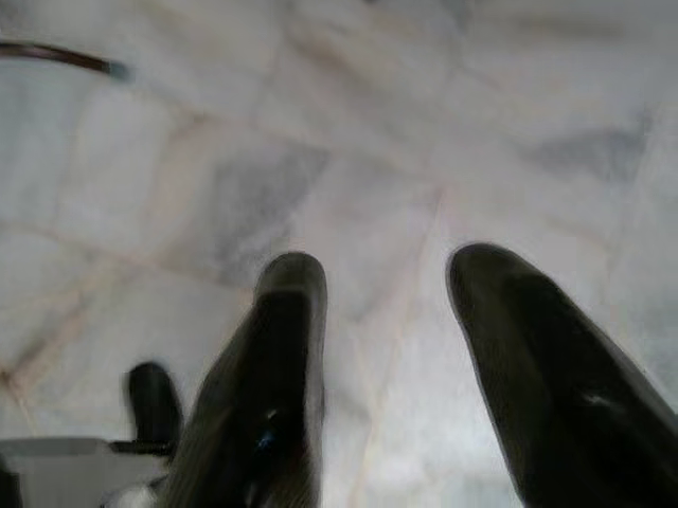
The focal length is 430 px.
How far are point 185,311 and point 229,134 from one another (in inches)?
11.13

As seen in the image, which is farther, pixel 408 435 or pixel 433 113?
pixel 433 113

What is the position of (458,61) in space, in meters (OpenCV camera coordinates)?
(0.198, -0.312, 0.705)

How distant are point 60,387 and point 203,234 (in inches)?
11.82

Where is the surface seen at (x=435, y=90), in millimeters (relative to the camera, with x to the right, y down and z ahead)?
(156, -258, 687)

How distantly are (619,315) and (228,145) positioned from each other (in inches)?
25.57

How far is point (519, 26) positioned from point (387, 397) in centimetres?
67.9

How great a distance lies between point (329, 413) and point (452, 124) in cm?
47.9

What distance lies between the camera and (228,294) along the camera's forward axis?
0.636 m

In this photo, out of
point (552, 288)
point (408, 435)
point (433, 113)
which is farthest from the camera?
point (433, 113)

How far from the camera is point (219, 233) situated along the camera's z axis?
0.650m

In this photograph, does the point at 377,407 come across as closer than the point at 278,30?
Yes

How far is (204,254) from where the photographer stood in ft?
2.117

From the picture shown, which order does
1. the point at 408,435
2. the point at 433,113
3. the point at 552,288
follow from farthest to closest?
1. the point at 433,113
2. the point at 408,435
3. the point at 552,288

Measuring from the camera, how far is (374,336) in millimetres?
626

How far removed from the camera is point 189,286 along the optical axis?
63.8 cm

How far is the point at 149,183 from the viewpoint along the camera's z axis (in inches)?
26.17

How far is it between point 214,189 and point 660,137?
0.719m

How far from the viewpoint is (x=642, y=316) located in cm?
63.4

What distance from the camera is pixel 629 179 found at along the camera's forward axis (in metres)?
0.666

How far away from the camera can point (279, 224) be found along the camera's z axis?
0.652 meters

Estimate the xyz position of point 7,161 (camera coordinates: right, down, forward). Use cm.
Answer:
(-53.8, -14.5, 69.3)

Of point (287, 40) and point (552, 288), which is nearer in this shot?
point (552, 288)
